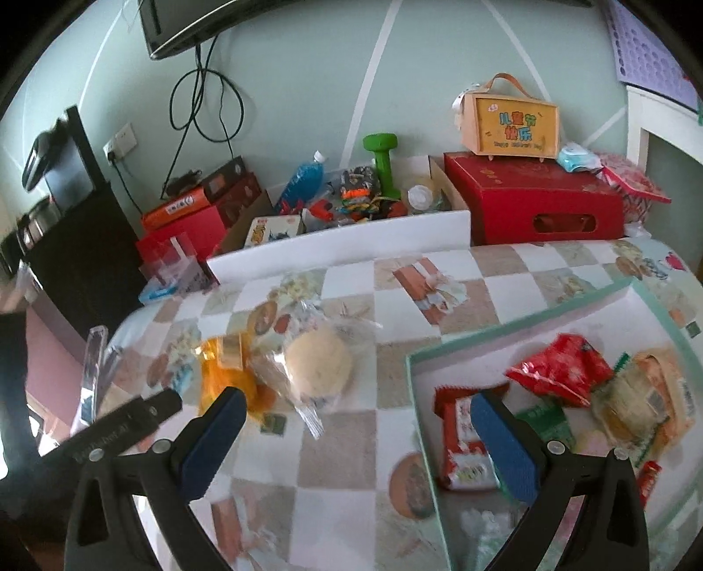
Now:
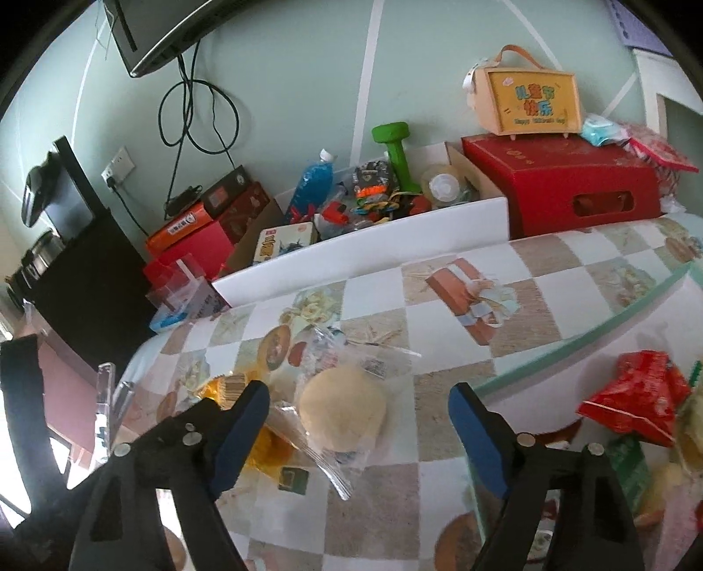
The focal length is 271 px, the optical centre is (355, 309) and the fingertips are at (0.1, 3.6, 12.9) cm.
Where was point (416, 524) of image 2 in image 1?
[373, 460]
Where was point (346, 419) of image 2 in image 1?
[321, 369]
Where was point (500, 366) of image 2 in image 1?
[445, 340]
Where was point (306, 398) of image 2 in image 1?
[290, 354]
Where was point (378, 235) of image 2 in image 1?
[357, 232]
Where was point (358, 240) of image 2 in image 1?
[340, 235]
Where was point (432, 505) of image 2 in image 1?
[386, 444]
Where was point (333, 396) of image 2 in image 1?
[313, 350]
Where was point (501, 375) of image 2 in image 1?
[442, 345]
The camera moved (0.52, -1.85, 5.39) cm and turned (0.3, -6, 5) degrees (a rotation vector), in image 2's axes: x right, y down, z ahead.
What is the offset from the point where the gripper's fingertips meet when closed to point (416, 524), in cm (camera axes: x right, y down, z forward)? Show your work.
Match in image 1: (373, 460)
Lens distortion: too large to triangulate
Depth by eye ≈ 12.1 cm
Right of the camera ≈ 3.6 cm
Down from the camera ≈ 12.8 cm
Offset = (right, down, depth) - fingertips = (3.6, 12.8, 12.1) - (0.1, 3.6, 12.9) = (3.5, 9.2, -0.8) cm
Is that point where the fingertips would close? no
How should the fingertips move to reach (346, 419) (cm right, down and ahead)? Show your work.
Match in image 1: (321, 369)
Lens distortion: too large to triangulate
Depth by eye ≈ 15.4 cm
Right of the camera ≈ -0.6 cm
Down from the camera ≈ 6.6 cm
Offset = (right, down, depth) - fingertips = (-0.6, 6.6, 15.4) - (0.1, 3.6, 12.9) = (-0.7, 3.0, 2.5) cm
Is that point where the fingertips would close? no
